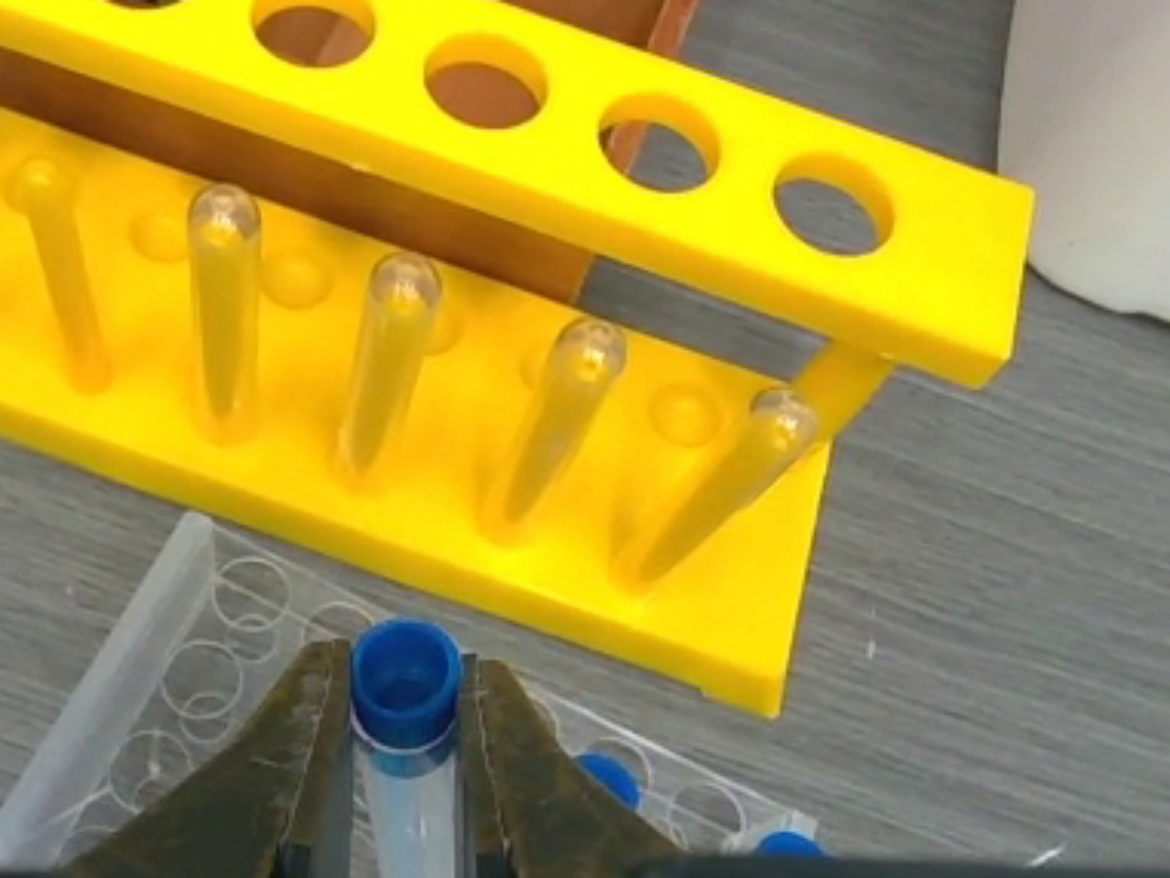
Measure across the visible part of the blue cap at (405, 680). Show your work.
Real span ≈ 1.5 cm
Edges: (405, 621), (405, 747)
Apparent span = 747 − 621 = 126 px
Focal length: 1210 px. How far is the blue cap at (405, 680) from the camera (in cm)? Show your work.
Distance = focal length × real span ÷ apparent span = 1210 × 1.5 ÷ 126 = 14.4 cm
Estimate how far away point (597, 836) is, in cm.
8.9
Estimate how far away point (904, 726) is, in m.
0.27
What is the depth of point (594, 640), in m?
0.26
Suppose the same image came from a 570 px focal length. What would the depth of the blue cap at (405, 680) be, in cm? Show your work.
Distance = focal length × real span ÷ apparent span = 570 × 1.5 ÷ 126 = 6.8 cm
